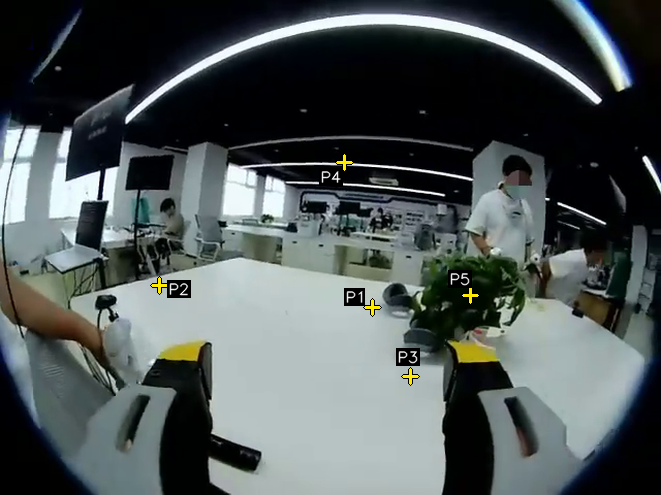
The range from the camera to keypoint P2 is 29.0 inches.
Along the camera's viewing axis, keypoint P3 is 16.3 inches out.
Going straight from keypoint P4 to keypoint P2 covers 149.2 inches.
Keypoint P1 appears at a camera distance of 32.6 inches.
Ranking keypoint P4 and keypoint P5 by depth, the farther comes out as keypoint P4.
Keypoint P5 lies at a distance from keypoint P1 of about 16.7 inches.
